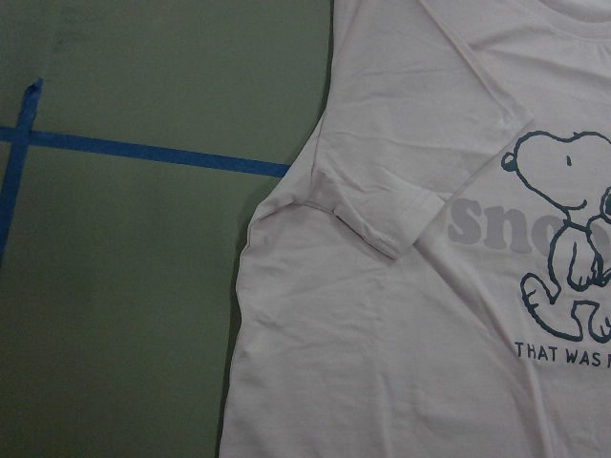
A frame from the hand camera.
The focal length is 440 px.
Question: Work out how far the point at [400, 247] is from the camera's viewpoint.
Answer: Its depth is about 317 mm.

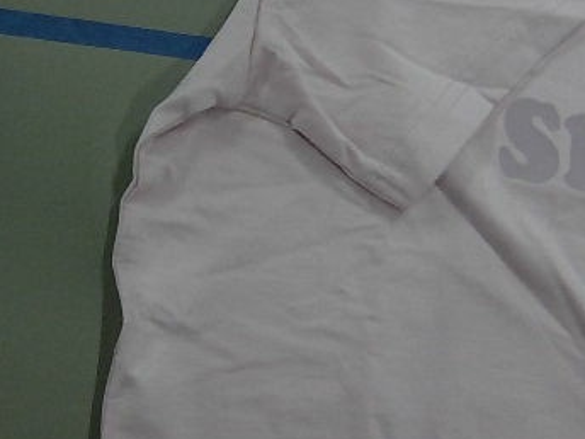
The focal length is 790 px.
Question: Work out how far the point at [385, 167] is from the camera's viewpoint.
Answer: Its depth is about 312 mm.

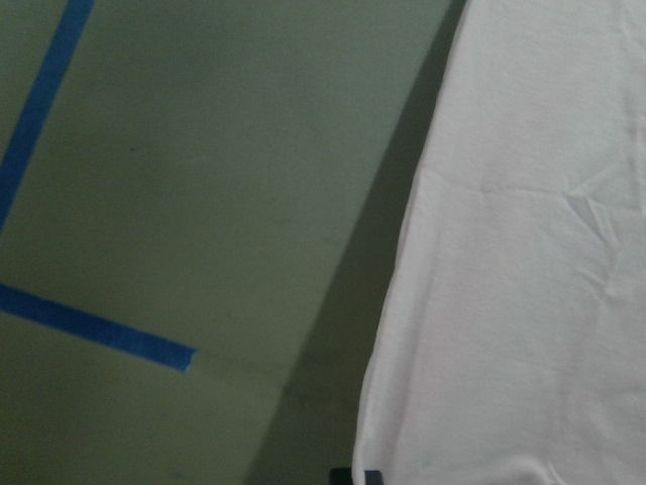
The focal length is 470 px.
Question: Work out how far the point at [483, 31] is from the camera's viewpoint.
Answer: Its depth is about 205 mm.

